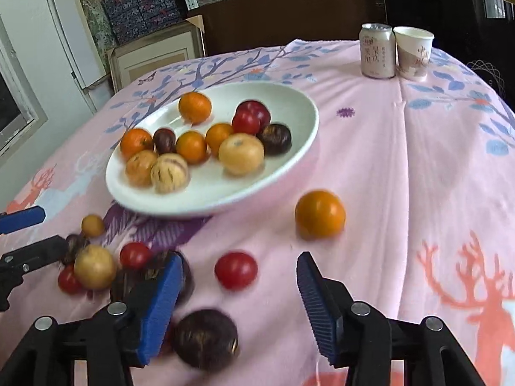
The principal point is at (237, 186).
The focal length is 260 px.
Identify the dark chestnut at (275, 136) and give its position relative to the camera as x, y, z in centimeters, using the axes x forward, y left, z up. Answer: [26.1, -3.5, 5.6]
